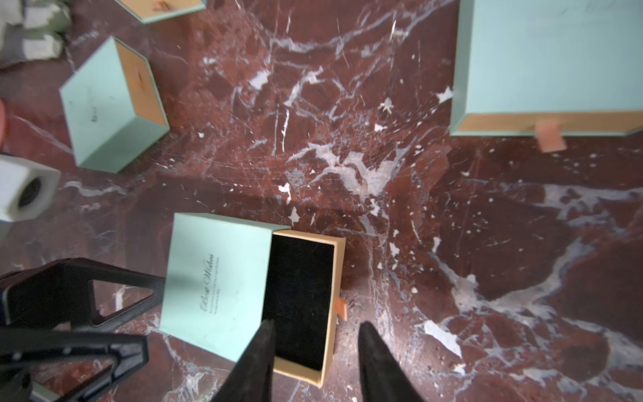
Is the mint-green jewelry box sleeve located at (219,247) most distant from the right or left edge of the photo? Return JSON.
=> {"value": "right"}
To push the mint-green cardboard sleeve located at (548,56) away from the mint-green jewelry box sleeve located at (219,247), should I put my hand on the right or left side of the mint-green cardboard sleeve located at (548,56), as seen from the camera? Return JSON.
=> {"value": "left"}
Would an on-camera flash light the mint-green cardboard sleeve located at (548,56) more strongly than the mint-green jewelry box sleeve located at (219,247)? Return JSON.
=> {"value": "yes"}
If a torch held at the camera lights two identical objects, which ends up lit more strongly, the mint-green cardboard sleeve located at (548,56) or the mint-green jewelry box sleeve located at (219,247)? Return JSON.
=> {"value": "the mint-green cardboard sleeve"}
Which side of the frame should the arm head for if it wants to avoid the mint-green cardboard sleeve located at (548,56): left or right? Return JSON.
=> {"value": "left"}
